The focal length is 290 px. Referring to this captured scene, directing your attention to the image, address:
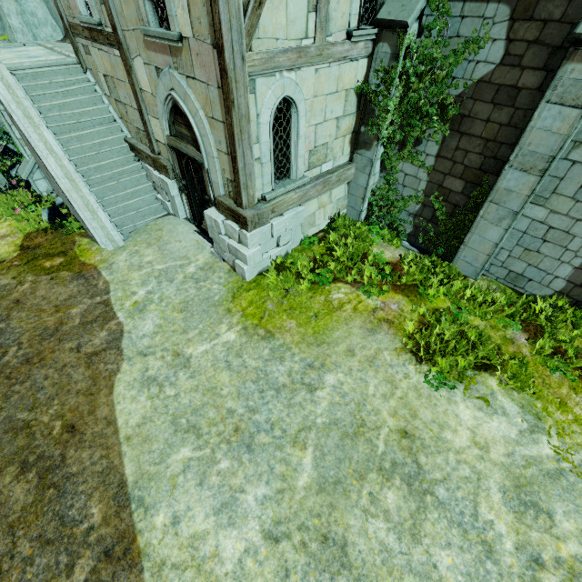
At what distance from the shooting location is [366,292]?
705 centimetres

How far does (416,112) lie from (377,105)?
3.21 ft

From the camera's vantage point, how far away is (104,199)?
9016 mm

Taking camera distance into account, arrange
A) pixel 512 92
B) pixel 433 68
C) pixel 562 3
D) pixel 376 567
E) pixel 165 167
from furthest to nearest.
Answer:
pixel 165 167 > pixel 433 68 > pixel 512 92 > pixel 562 3 > pixel 376 567

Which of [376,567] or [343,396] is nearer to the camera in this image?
[376,567]

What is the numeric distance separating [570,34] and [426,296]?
493 centimetres

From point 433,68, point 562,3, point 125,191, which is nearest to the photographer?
point 562,3

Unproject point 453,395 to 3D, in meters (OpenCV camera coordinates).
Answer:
(3.04, 1.95, 5.44)

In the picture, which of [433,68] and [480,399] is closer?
[480,399]

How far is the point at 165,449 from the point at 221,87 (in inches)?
254

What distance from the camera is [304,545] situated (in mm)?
4152

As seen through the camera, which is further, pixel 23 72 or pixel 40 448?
pixel 23 72

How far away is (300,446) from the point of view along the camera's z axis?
5.04m

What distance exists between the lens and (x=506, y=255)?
7.16 m

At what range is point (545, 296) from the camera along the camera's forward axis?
22.8 ft

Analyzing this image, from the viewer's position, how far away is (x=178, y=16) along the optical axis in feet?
16.9

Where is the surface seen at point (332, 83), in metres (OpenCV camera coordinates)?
(0.94, -4.73, 6.62)

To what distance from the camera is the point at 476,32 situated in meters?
5.58

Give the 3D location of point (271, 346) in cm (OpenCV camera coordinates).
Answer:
(-43, 122, 645)

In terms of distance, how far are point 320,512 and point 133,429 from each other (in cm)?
348

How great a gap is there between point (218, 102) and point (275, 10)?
1.71 meters

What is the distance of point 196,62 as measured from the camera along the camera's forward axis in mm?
5398

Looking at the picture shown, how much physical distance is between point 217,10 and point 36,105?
8.00 m
